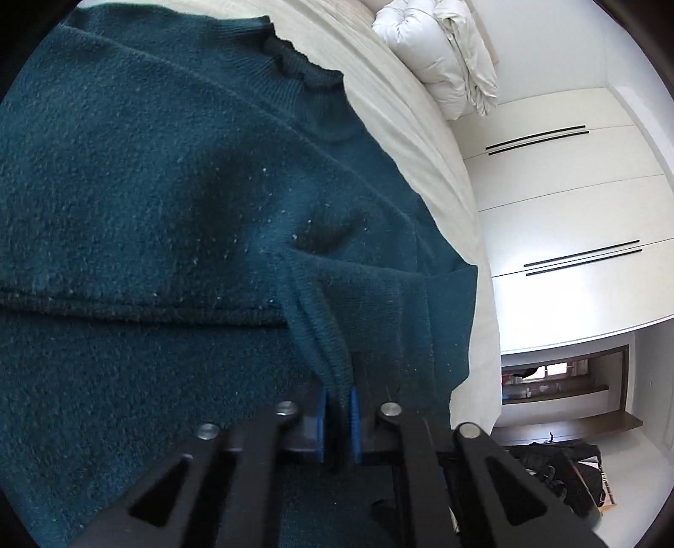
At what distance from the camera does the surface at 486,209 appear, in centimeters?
The surface at 486,209 is at a depth of 155.2 cm.
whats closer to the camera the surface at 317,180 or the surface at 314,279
Between the surface at 317,180 and the surface at 314,279, the one that comes first in depth is the surface at 314,279.
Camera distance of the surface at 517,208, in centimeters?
In this image, the depth of the surface at 517,208 is roughly 138.8 cm.
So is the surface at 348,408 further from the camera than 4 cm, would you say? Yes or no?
Yes.
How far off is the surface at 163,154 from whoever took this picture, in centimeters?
Seen from the camera, the surface at 163,154 lies at a depth of 7.2 cm.
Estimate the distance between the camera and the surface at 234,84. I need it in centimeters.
Along the camera's viewing axis, the surface at 234,84 is 10.2 cm out.
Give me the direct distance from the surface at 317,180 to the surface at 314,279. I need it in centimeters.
The vector from the surface at 317,180 to the surface at 314,279 has a length of 6.7 cm.
